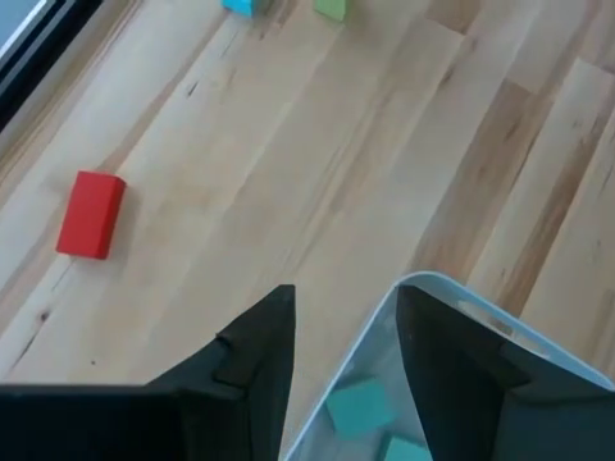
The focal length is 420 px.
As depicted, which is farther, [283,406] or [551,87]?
[551,87]

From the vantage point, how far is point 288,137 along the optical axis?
31.1 cm

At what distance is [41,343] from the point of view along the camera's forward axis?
0.282 m

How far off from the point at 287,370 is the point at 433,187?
0.243 meters

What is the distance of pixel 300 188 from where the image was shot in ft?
0.994

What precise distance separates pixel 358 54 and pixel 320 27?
3.8cm

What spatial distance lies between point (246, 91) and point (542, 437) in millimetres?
308

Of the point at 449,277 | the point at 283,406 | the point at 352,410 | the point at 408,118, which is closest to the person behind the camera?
the point at 283,406

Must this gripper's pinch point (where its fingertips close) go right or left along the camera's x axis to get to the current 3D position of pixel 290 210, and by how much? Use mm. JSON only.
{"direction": "left", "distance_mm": 25}

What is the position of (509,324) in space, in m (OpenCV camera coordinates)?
(0.140, 0.065, 0.284)

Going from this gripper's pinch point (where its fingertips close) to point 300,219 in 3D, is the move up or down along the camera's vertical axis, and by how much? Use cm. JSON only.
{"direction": "up", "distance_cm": 2.8}

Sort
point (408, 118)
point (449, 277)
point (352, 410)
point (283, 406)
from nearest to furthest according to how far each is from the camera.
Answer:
point (283, 406) < point (352, 410) < point (449, 277) < point (408, 118)

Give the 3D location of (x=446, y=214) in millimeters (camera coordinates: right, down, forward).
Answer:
(101, -12, 299)

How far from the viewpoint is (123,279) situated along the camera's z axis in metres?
0.290

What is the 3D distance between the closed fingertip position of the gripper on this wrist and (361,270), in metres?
0.184

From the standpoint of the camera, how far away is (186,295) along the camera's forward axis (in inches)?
11.35

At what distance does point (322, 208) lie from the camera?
0.300 metres

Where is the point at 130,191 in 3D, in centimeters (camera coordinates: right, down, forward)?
(-12.8, -2.8, 30.2)

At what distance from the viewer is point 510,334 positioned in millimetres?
283

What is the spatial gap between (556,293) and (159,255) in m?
0.282

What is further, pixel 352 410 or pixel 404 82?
pixel 404 82

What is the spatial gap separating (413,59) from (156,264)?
0.815 feet

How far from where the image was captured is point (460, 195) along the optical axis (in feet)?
0.991

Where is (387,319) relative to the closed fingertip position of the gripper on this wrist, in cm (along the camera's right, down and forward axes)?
(4.3, 4.1, 17.5)

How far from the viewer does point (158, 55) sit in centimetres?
32.4

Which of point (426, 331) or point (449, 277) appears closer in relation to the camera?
point (426, 331)

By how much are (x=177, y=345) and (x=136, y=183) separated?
12.0cm
